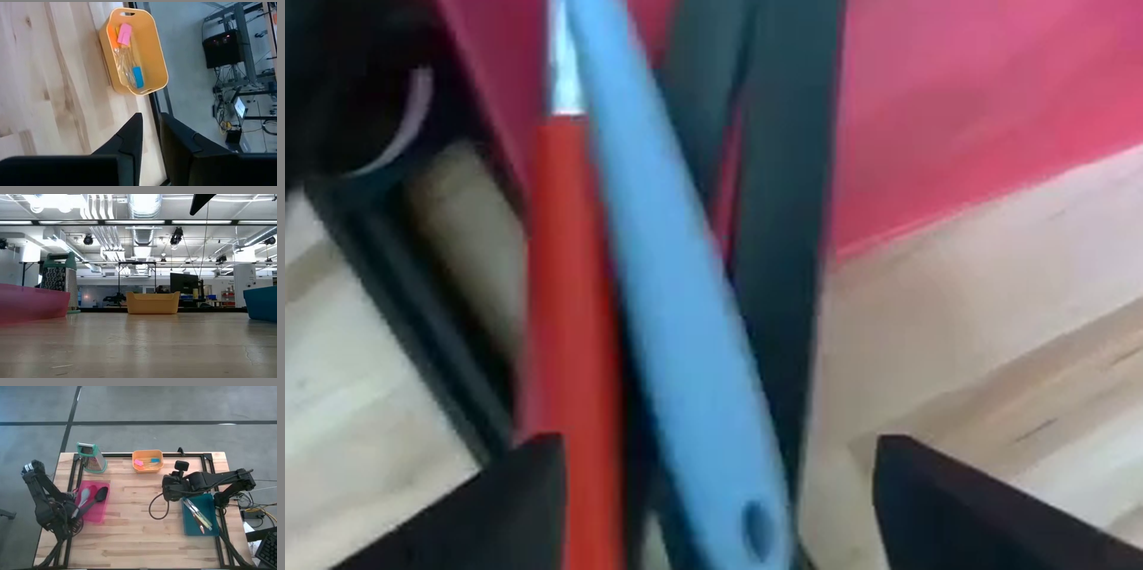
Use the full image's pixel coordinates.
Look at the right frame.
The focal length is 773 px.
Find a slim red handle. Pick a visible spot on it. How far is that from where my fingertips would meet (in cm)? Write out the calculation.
Where the fingertips would meet: pixel (724, 466), depth ~ 11.0 cm
Slim red handle: pixel (576, 374), depth ~ 16.0 cm
Forward = object depth - fingertip depth = 16.0 - 11.0 = 5.0 cm
Right of the fingertips ~ -2.6 cm
Down from the fingertips ~ -1.0 cm
Straight-line distance = sqrt(forward**2 + right**2 + down**2) = sqrt(5.0**2 + (-2.6)**2 + (-1.0)**2) = 5.7 cm
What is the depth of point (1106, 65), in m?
0.212
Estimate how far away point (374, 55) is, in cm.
17.7
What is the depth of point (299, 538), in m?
0.291
